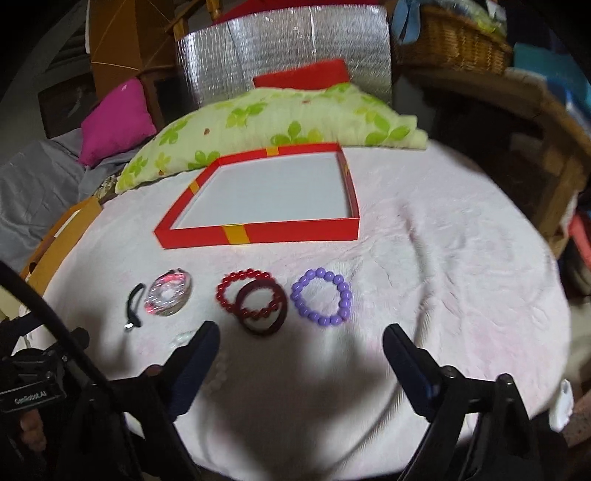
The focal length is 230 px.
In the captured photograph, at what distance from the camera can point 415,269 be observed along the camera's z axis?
21.1cm

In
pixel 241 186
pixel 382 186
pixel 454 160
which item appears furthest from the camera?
pixel 454 160

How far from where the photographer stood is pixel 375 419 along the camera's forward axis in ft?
0.447

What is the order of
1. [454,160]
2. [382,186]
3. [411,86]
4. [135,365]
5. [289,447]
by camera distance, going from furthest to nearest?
[411,86] → [454,160] → [382,186] → [135,365] → [289,447]

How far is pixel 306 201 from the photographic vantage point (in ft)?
1.017

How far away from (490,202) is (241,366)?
1.513ft

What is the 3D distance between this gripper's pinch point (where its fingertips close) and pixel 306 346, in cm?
5.7

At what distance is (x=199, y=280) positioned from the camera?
9.31 inches

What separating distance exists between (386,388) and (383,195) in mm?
269

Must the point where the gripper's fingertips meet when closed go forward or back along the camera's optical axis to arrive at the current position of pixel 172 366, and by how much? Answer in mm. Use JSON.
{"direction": "back", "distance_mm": 60}

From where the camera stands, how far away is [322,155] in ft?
1.392

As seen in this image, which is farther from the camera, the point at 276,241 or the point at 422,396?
the point at 276,241

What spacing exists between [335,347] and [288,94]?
30.13 inches

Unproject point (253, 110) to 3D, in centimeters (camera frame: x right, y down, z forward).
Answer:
(-11.7, -37.8, 47.4)

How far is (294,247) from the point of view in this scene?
0.252 m

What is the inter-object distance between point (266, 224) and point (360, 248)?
10.6 centimetres

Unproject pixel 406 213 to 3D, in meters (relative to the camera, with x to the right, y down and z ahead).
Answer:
(0.147, -0.065, 0.282)

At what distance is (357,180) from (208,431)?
39.3cm

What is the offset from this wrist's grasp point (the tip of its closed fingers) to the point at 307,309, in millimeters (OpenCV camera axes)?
(6, 6, 65)

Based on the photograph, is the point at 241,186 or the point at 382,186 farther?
the point at 241,186

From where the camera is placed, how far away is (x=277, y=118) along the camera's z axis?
450 mm

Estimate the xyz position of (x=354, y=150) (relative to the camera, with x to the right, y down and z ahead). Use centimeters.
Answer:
(12.5, -25.1, 46.2)

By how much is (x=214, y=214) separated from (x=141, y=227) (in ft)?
0.555

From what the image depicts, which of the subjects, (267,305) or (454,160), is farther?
(454,160)

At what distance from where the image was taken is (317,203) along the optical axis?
304 millimetres

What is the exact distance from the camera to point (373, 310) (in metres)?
0.188

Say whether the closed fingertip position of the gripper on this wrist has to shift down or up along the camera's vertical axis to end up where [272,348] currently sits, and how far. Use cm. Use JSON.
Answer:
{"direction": "down", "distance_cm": 3.6}
